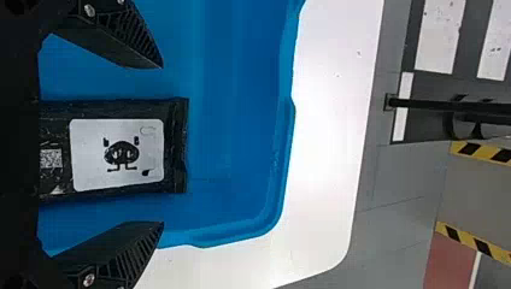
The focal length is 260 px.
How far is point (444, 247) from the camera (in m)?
2.14
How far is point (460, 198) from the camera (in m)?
1.85
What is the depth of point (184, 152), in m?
0.25
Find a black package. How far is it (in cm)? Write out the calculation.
Location: (112, 142)
Edges: (112, 101), (115, 194)
Span in pixels = sqrt((115 - 112)^2 + (194 - 101)^2) = 93 px
Actual span: about 7.6 cm
Depth = focal length * actual span / span in pixels = 260 * 7.6 / 93 = 21.2 cm
